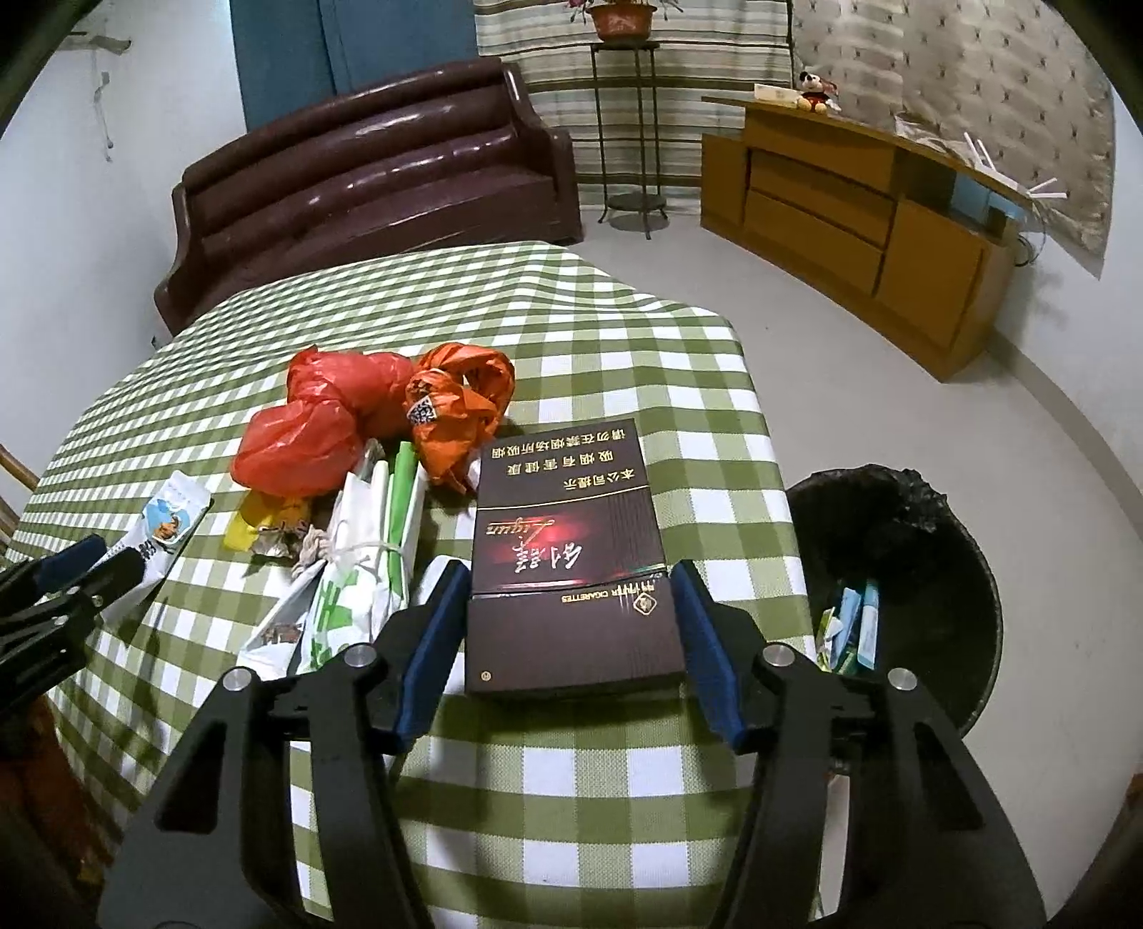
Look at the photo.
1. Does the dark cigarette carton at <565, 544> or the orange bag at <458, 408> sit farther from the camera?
The orange bag
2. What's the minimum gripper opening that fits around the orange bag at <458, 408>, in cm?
Approx. 3.7cm
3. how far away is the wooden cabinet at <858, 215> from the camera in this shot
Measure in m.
Approx. 1.001m
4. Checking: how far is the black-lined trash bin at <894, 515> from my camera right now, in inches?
Approx. 10.4in
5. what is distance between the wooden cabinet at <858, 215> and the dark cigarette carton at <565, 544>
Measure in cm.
Approx. 148.6cm
